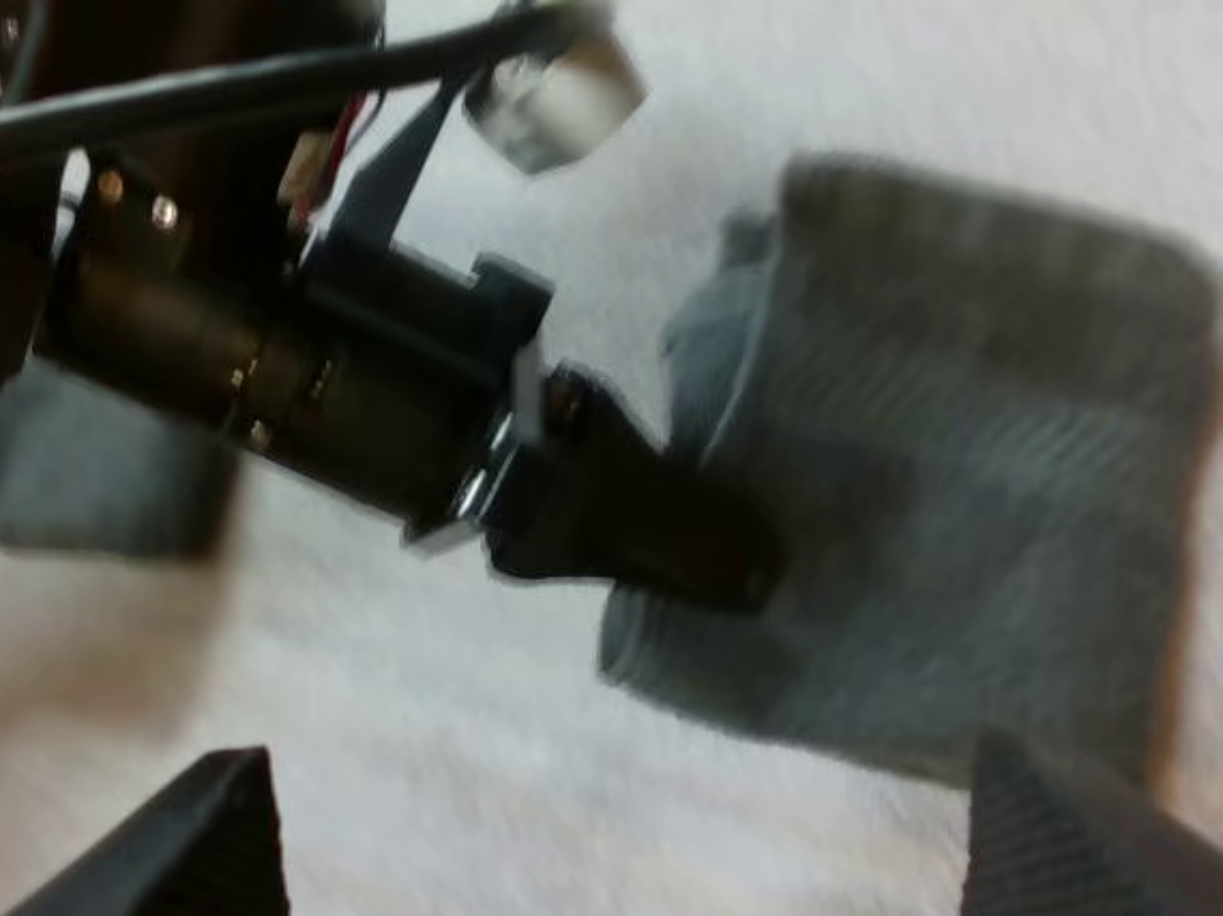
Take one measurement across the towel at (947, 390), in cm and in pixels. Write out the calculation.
Actual span: about 18.5 cm
Endpoints: (865, 765), (992, 187)
Apparent span = sqrt((992 - 865)^2 + (765 - 187)^2) = 592 px
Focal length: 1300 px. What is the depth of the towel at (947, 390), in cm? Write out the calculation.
Depth = focal length * actual span / apparent span = 1300 * 18.5 / 592 = 40.6 cm
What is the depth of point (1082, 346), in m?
0.39
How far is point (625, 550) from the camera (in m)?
0.33
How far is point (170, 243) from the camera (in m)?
0.28
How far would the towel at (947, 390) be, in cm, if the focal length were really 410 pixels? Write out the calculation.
Depth = focal length * actual span / apparent span = 410 * 18.5 / 592 = 12.8 cm
